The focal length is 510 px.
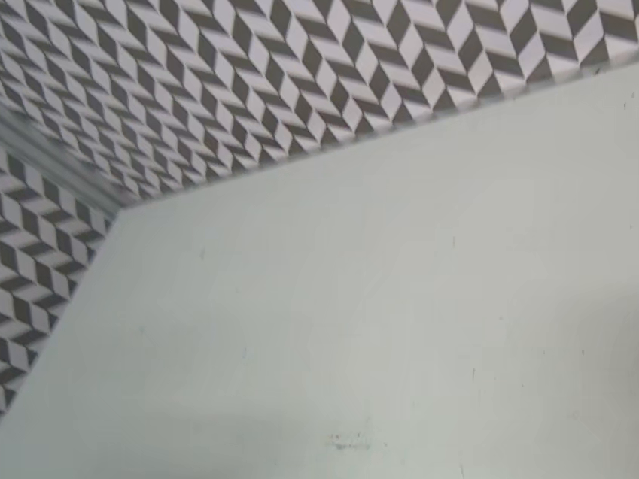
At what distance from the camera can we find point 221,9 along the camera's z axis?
0.517 meters

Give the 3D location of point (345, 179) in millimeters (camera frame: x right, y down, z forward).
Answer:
(31, -52, 519)

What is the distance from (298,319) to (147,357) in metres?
0.217

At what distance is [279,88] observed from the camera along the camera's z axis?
55.7 centimetres

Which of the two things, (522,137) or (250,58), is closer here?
(522,137)

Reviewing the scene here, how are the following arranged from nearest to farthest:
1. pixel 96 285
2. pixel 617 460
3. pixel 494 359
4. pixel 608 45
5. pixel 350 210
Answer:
pixel 617 460
pixel 494 359
pixel 608 45
pixel 350 210
pixel 96 285

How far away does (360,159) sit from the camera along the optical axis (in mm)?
524

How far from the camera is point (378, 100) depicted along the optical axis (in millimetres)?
516

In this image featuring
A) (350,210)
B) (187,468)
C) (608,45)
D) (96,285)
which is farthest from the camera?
(96,285)

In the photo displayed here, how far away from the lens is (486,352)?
294mm

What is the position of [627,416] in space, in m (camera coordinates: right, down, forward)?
(0.150, 0.080, 0.212)

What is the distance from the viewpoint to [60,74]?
0.678 metres

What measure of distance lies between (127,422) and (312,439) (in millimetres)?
254

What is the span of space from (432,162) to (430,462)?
0.817 feet

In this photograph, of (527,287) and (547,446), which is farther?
(527,287)

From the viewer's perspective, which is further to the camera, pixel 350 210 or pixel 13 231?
pixel 13 231

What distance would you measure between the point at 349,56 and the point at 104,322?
42.8 cm

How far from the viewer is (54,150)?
31.61 inches

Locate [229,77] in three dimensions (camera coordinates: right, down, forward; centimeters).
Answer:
(-7.4, -14.0, 57.4)

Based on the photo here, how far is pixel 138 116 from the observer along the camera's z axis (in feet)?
2.235

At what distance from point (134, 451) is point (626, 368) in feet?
1.453

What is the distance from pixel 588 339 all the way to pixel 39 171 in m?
0.774

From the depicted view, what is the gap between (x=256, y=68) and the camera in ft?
1.807
